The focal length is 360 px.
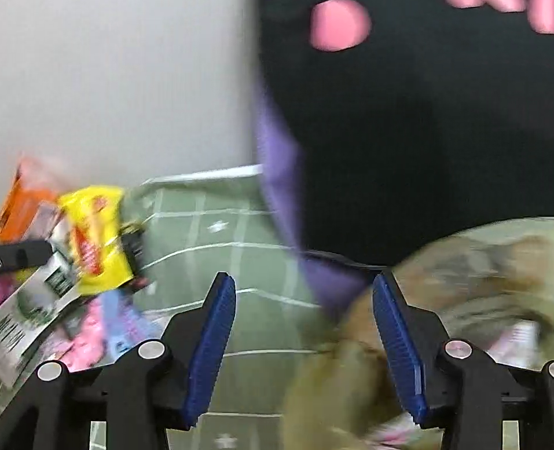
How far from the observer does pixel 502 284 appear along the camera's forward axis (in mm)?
148

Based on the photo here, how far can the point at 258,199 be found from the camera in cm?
33.6

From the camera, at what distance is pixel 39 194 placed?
35.9 cm

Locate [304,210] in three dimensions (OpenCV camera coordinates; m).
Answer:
(0.021, -0.011, 0.275)

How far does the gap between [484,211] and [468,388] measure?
180 mm

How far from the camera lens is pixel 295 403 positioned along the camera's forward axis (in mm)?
211

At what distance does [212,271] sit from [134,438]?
0.841ft

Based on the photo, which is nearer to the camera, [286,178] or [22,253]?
[22,253]

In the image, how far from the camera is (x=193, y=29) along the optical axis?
0.948 ft

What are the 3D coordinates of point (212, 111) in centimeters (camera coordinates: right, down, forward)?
(-6.6, -11.3, 34.4)

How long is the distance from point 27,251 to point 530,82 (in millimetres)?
328

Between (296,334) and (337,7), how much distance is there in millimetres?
240

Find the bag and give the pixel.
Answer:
(541, 356)

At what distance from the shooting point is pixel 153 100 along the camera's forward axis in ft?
1.11

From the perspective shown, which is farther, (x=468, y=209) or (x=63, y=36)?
(x=63, y=36)

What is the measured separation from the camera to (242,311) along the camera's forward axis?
0.916 feet

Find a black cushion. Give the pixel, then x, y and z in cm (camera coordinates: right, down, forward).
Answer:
(506, 105), at (14.5, -7.4, 18.4)

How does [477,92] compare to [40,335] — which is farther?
[40,335]

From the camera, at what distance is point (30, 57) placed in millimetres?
302
